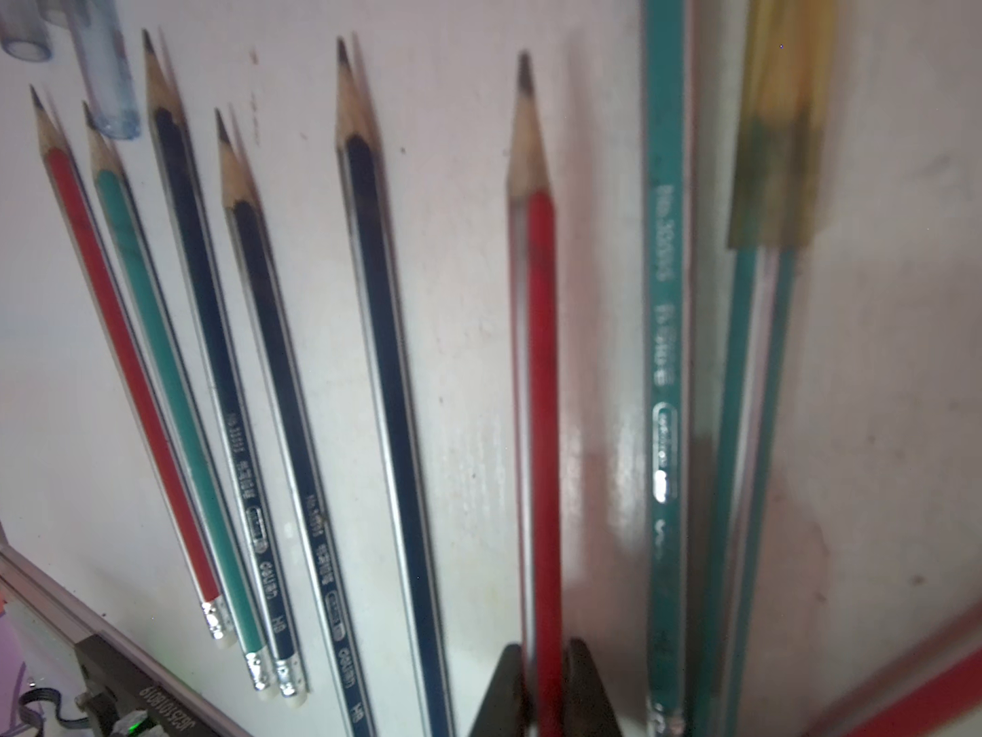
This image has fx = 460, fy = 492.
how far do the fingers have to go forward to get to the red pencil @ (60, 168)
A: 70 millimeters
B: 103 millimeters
B: 103 millimeters

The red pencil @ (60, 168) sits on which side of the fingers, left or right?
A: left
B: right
A: left

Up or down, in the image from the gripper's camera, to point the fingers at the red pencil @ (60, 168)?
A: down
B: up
B: up

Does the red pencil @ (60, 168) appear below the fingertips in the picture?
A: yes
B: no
B: no

